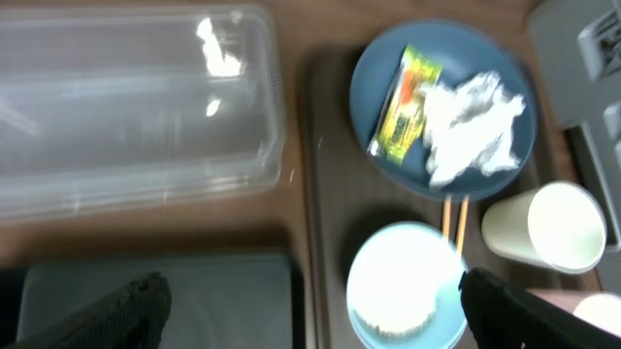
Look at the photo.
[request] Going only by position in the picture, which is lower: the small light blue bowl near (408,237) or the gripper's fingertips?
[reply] The gripper's fingertips
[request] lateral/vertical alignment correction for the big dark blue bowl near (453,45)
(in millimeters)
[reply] 160 mm to the right, 48 mm up
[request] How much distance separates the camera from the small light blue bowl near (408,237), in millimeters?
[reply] 316 mm
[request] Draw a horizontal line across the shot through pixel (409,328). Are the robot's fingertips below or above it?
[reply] Above
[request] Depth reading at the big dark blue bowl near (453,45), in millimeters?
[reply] 357 mm
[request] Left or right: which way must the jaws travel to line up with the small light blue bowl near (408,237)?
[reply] Right
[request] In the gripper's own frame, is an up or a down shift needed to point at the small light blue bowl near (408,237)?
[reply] Down
